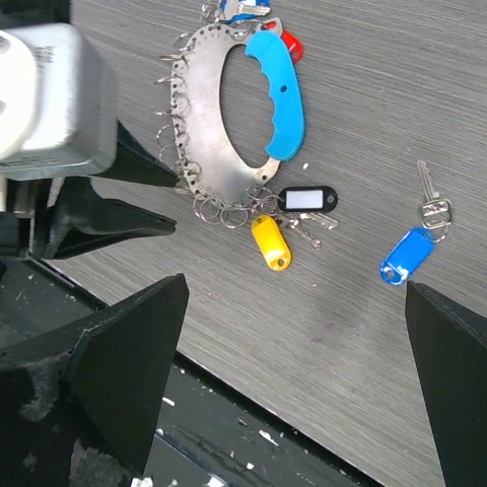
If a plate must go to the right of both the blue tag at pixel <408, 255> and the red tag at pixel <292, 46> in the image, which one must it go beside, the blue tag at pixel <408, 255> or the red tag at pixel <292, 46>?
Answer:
the blue tag
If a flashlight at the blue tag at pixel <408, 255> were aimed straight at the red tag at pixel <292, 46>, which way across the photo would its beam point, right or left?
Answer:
left
